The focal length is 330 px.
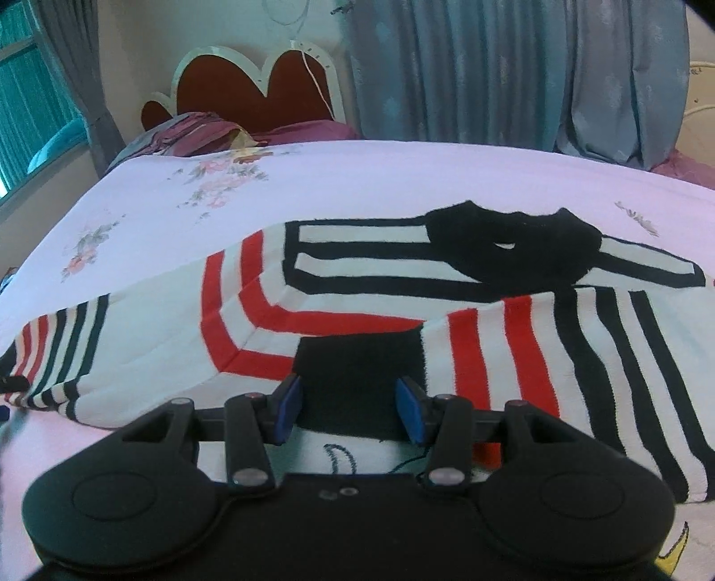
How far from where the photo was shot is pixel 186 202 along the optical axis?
0.403 m

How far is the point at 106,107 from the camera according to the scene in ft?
4.428

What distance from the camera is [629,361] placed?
0.141 metres

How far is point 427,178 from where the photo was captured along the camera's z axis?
1.102 feet

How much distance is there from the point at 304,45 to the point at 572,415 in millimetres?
1627

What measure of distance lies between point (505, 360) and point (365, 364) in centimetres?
7.5

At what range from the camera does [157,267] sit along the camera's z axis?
311 millimetres

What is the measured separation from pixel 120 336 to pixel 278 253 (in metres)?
0.165

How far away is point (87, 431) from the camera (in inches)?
7.20

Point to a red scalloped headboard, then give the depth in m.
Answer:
(250, 75), 1.311 m

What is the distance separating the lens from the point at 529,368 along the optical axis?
153 mm

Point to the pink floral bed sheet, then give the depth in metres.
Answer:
[357, 178], 0.358 metres

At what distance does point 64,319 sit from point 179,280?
17.4 cm

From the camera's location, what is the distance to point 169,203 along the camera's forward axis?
41.3 cm

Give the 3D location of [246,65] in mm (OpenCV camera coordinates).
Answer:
(-508, -1177, 1276)

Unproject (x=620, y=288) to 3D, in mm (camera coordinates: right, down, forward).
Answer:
(194, -10, 179)

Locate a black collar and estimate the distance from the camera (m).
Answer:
[513, 250], 0.232 m

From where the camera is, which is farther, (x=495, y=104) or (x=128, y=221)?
(x=495, y=104)

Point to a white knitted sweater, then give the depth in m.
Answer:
(357, 264), 0.250 m

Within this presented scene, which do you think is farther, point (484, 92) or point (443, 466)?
point (484, 92)

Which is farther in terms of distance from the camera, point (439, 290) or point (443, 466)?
point (439, 290)
